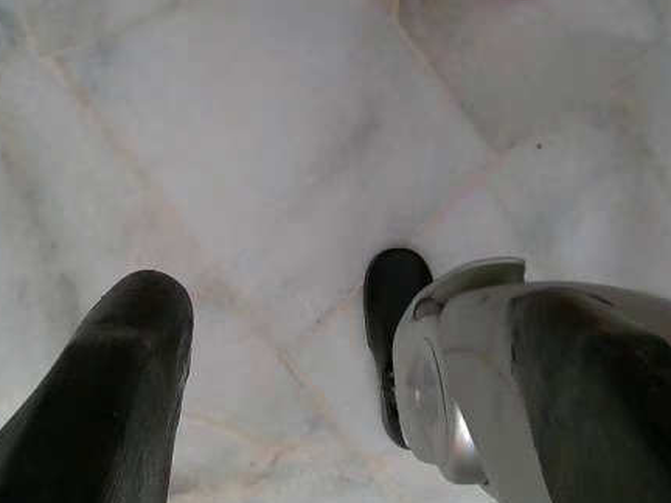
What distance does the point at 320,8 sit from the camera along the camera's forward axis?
2.028 ft

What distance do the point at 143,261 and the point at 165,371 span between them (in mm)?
562

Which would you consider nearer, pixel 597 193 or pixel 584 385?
pixel 584 385

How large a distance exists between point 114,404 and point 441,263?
0.572 metres

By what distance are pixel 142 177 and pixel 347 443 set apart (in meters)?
0.332

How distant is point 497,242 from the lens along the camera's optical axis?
62.4 cm

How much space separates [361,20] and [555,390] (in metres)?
0.583

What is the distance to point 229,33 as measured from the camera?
2.024 ft

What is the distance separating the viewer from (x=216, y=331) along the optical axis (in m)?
0.620

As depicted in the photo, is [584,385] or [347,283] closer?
[584,385]

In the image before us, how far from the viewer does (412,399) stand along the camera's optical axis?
0.346 meters

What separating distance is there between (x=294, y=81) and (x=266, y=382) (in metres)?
0.297

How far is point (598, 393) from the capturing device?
0.252 feet

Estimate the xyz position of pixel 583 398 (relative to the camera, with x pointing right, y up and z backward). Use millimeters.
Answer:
(31, -19, -80)

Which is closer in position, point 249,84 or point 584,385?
point 584,385

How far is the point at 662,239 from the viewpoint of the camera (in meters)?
0.629

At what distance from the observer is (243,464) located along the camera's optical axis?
0.621m

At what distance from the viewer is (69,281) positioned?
0.619 meters

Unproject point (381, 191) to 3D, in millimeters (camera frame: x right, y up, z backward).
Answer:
(44, 58, -621)

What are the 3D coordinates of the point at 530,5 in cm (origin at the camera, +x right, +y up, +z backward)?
(18.7, 23.7, -62.4)

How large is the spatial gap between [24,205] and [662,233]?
63.1 cm
